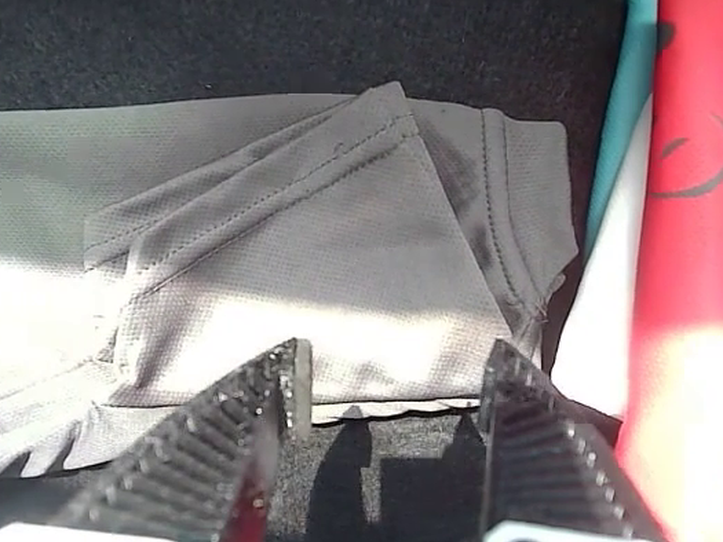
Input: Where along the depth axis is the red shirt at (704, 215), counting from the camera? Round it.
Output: 17cm from the camera.
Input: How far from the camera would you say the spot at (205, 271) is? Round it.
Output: Looks like 22cm.
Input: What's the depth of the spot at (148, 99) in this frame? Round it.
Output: 22cm.
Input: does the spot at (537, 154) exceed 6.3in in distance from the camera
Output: Yes.
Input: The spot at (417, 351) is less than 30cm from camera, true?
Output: Yes.
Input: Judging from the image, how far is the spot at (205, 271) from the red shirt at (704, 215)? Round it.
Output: About 15cm apart.
